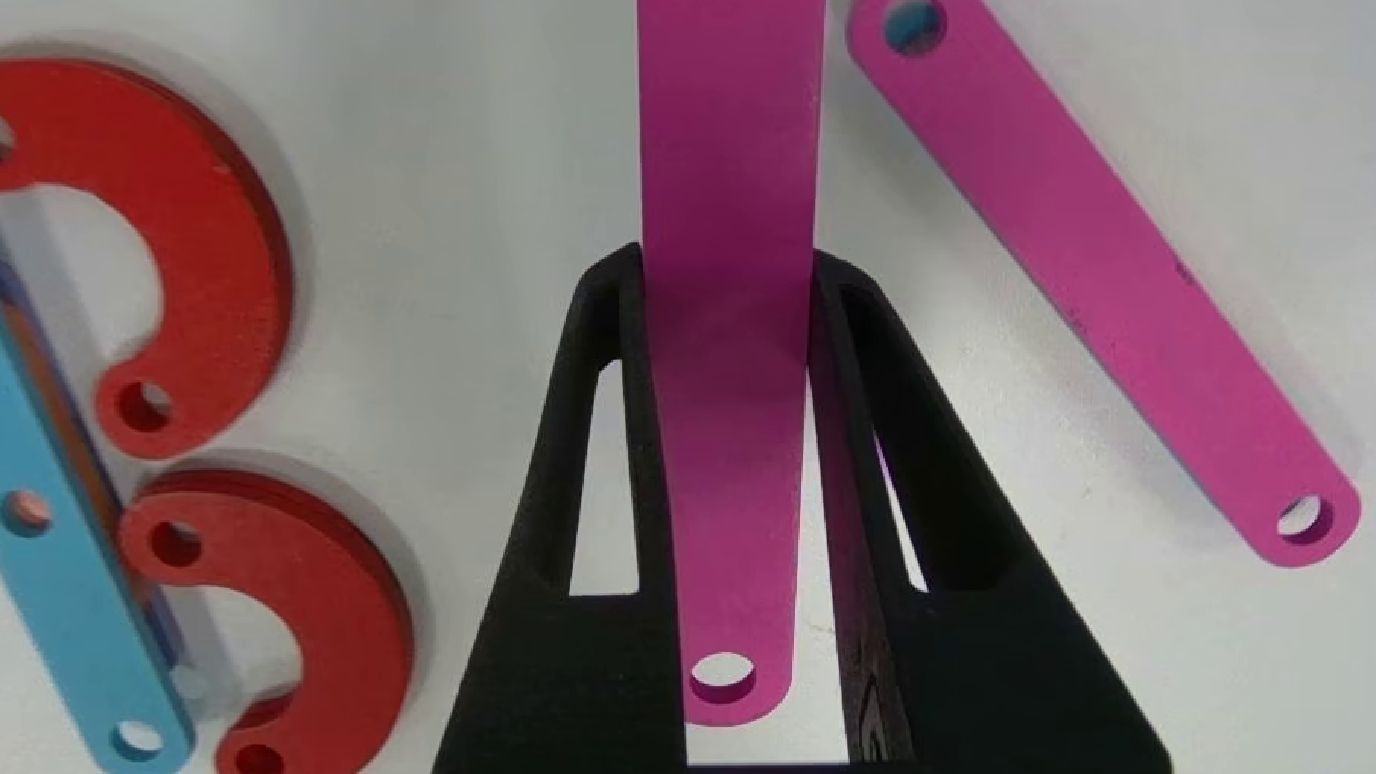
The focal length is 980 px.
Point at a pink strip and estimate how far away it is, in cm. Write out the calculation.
Location: (961, 84)
Endpoints: (1054, 305), (1153, 225)
Size in pixels = √((1153 − 1054)² + (305 − 225)²) = 127 px
Actual size ≈ 2.0 cm
Depth = focal length × actual size ÷ size in pixels = 980 × 2.0 ÷ 127 = 15.4 cm
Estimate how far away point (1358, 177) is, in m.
0.164
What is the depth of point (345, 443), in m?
0.182
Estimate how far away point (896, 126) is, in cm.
16.3
